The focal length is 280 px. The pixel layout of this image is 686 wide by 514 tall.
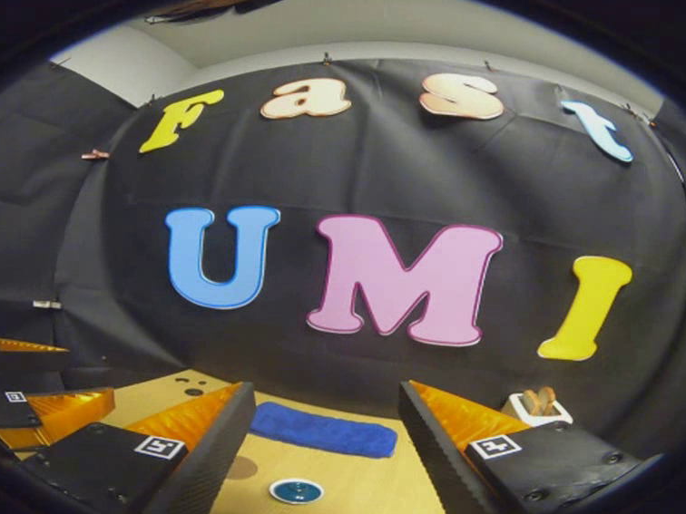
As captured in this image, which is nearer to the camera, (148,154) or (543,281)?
(543,281)

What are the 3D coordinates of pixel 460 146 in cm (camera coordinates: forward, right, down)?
(51.4, 26.0, -29.0)

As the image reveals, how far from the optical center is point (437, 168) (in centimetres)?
53.0

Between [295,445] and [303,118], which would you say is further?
[303,118]

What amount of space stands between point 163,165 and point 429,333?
2.838 feet

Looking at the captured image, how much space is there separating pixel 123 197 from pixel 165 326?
51.7cm

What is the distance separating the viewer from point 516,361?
19.45 inches

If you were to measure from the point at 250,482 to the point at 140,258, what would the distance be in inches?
29.34

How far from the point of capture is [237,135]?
633mm

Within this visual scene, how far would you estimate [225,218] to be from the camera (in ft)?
2.079

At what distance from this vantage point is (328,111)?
59.7 cm

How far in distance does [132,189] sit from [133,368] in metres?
0.741

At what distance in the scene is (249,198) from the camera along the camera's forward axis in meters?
0.621

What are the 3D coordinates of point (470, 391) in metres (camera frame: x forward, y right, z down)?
(0.518, 0.311, 0.342)

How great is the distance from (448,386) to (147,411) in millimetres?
775

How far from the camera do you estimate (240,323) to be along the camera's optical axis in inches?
24.61

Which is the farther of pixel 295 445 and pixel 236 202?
pixel 236 202

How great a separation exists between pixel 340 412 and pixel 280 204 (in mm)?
607

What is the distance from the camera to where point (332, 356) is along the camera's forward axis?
0.583m

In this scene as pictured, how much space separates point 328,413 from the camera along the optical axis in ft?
1.992

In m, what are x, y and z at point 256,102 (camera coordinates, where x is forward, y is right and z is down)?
(0.636, -0.235, -0.530)
